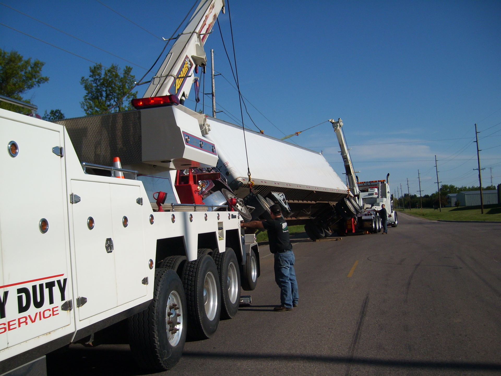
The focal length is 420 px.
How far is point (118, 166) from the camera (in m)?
4.27
